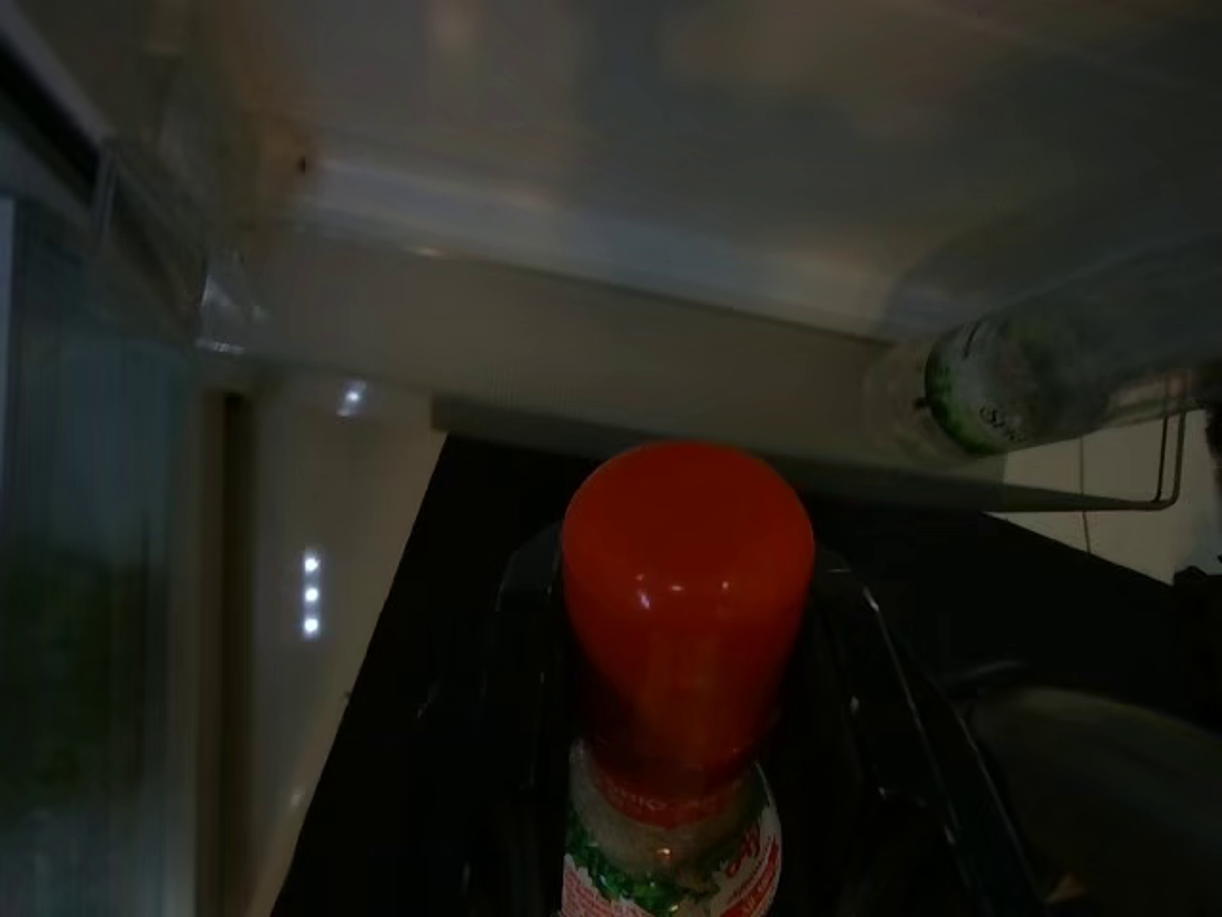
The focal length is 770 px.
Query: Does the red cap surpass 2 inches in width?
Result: no
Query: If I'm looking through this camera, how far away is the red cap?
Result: The red cap sits about 2.7 inches away.
